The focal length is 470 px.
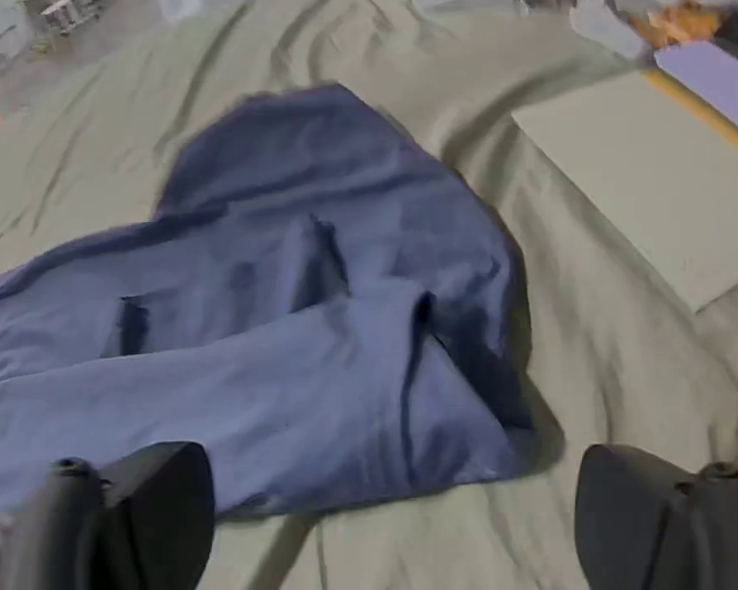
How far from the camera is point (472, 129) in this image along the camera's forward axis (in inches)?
13.61

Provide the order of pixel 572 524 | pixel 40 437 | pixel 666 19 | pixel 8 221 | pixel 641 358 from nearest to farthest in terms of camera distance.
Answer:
1. pixel 572 524
2. pixel 641 358
3. pixel 40 437
4. pixel 666 19
5. pixel 8 221

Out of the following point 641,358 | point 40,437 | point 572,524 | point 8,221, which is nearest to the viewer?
point 572,524

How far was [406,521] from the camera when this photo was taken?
7.87 inches

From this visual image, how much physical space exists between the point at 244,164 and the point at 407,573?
0.30 meters

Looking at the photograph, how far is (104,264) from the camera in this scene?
36.2 centimetres

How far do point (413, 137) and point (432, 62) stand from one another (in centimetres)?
13.0

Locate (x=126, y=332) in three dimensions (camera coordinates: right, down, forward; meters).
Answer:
(-0.170, 0.029, 0.304)

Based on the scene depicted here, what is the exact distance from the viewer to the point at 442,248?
0.884ft

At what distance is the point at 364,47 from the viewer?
1.610 ft

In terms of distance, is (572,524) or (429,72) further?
(429,72)

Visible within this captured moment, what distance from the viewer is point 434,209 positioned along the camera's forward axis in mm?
288

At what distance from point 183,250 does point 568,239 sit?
27.2cm

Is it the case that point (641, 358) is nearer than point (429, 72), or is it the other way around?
point (641, 358)

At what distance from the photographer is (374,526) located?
7.95 inches

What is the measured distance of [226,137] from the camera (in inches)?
13.59

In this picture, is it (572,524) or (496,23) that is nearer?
(572,524)

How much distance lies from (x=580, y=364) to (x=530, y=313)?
40 mm

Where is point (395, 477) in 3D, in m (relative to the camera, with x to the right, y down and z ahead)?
(0.011, 0.081, 0.199)

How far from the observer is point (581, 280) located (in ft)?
0.81

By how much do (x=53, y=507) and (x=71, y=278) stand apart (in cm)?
37.3

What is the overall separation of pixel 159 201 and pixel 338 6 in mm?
457

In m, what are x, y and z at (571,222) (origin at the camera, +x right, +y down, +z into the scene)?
(0.127, -0.044, 0.274)
